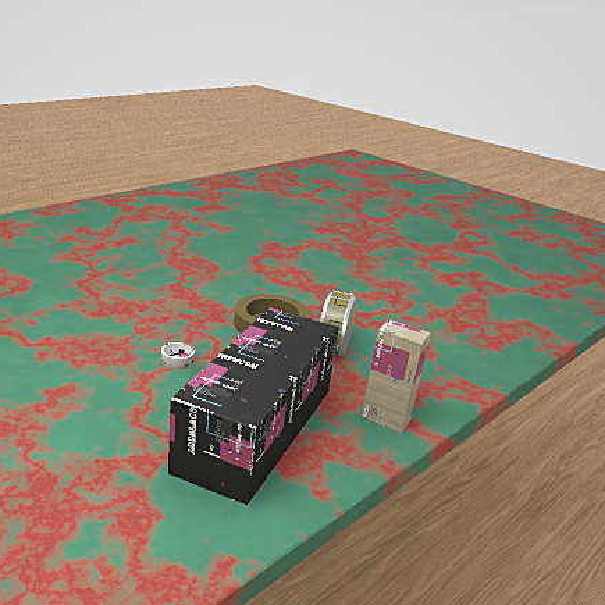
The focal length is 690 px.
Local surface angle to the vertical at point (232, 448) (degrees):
0°
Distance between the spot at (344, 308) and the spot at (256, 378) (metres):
0.240 m
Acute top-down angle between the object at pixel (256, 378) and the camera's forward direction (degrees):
18°
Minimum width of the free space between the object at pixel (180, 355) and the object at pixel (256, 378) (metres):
0.083 m
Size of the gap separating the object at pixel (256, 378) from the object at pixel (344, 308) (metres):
0.059 m
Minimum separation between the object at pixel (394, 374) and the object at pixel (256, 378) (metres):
0.052 m
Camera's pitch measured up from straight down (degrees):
65°
